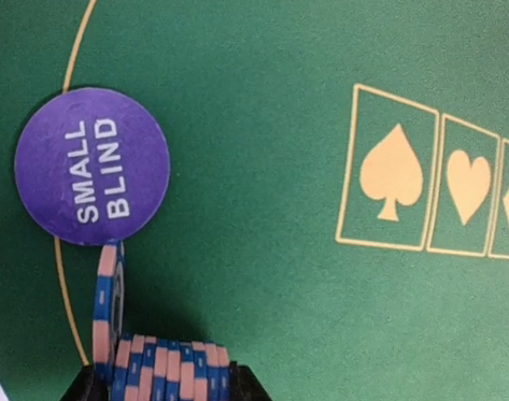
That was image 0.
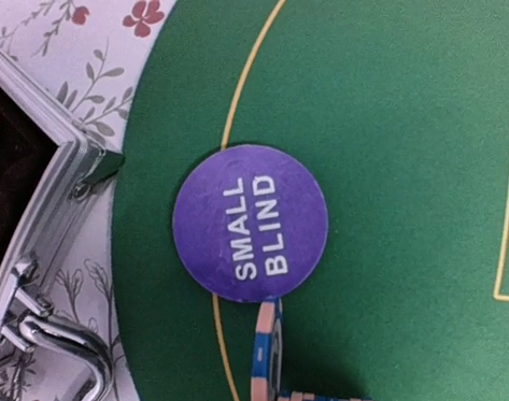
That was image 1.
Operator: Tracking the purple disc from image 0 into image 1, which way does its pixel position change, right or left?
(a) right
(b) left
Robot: (a)
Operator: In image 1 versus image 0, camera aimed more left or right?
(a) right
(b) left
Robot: (b)
